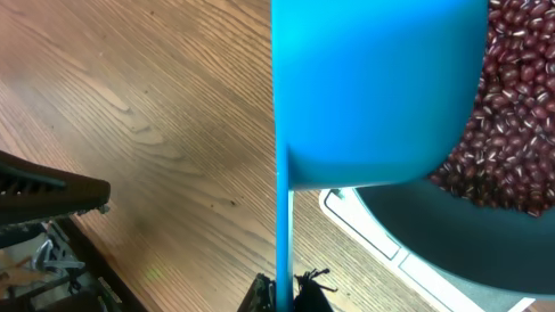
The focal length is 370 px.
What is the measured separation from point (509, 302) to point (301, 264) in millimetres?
163

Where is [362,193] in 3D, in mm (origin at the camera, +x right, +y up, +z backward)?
(44, -19, -186)

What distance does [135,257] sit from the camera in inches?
18.14

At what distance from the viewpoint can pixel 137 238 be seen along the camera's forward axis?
1.491 ft

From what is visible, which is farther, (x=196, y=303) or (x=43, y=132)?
(x=43, y=132)

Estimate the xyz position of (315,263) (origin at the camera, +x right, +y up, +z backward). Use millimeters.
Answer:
(33, -94, -320)

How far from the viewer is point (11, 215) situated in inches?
5.35

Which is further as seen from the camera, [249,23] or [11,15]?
[11,15]

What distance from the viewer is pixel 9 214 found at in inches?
5.33

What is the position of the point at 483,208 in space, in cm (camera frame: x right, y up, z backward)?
(11.4, -2.9, -19.7)

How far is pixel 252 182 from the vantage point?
349mm

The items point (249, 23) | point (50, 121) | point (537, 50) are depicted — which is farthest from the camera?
point (50, 121)

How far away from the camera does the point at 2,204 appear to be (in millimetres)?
134

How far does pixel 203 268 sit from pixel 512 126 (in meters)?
0.322

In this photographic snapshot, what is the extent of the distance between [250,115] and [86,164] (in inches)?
11.13

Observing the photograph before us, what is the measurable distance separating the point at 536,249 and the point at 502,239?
16 mm

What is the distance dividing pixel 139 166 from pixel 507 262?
38.5cm

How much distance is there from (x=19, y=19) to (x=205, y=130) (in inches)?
15.49

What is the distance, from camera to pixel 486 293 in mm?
230

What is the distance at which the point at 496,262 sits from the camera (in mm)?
167

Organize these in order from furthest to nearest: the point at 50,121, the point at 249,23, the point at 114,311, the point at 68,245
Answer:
the point at 50,121
the point at 68,245
the point at 114,311
the point at 249,23

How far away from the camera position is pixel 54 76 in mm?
523

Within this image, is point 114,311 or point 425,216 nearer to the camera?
point 425,216
